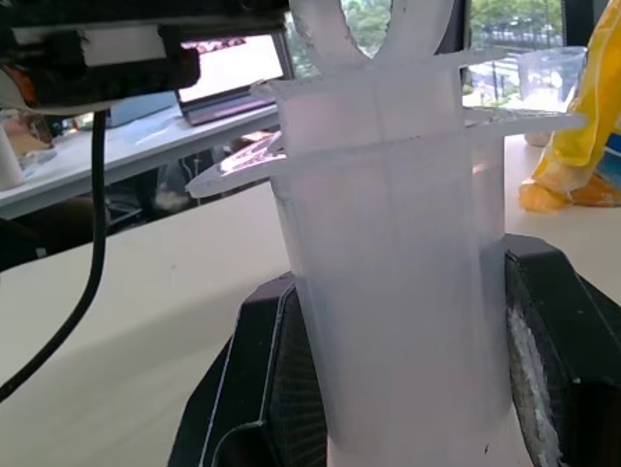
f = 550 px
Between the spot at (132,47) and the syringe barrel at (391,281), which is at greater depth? The spot at (132,47).
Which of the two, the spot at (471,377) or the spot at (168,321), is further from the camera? The spot at (168,321).
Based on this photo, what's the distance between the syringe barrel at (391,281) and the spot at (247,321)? 0.021 m.
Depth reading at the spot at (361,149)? 0.072 m.
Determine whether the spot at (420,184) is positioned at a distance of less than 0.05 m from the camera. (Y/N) N.
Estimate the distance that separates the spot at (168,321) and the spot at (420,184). 0.298 m.
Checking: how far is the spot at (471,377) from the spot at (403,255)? 0.023 m.
